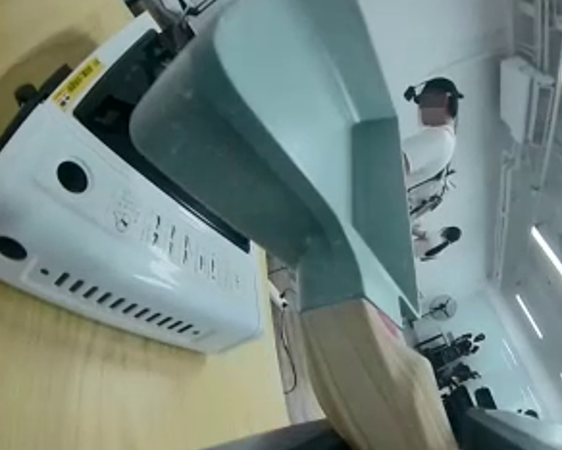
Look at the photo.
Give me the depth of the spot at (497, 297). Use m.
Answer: about 4.68 metres
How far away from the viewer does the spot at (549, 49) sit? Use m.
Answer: about 1.92 metres
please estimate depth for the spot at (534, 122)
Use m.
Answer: about 2.40 metres
